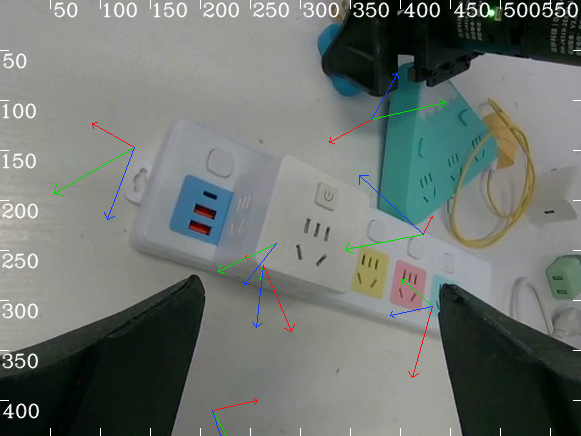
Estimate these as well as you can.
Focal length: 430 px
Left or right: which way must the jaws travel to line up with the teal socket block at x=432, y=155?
Right.
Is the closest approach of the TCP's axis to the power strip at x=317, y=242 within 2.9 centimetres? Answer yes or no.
No.
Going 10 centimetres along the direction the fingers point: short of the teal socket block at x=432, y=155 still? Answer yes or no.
Yes.
